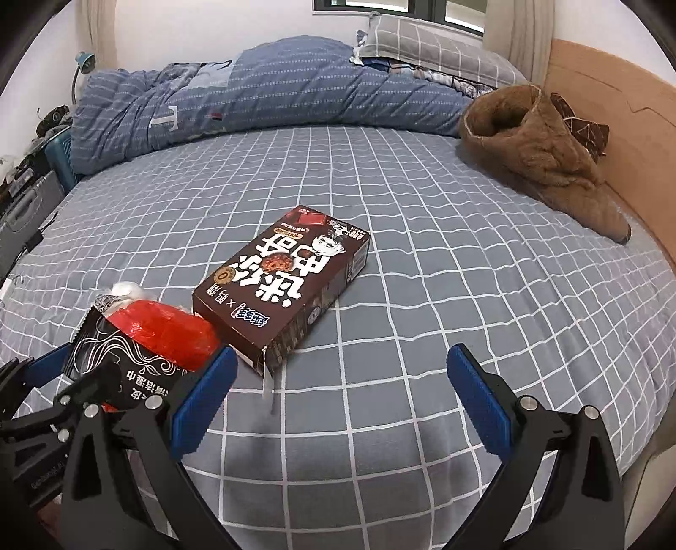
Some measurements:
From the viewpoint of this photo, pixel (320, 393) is 7.3 inches away.
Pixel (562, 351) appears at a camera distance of 7.9 inches.
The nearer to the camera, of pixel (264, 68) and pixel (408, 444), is pixel (408, 444).
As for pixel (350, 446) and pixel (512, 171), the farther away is pixel (512, 171).
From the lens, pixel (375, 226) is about 13.1 inches away.
